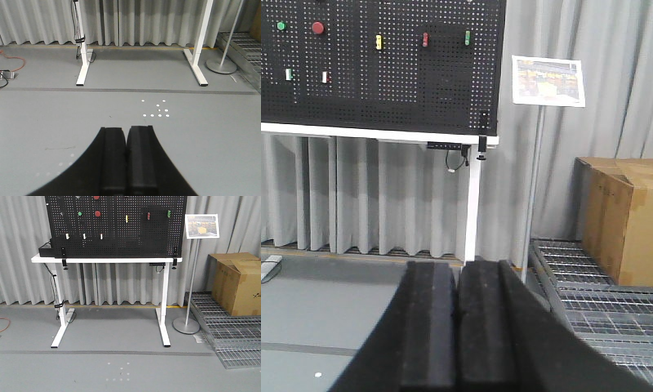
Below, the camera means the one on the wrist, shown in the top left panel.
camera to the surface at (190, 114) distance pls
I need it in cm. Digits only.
141.3

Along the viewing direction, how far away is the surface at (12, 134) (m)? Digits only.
1.259

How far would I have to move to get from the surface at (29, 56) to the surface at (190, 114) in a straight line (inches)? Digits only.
66.2

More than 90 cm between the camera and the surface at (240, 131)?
yes

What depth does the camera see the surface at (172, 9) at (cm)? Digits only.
205.6

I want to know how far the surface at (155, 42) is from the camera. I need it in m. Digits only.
2.267

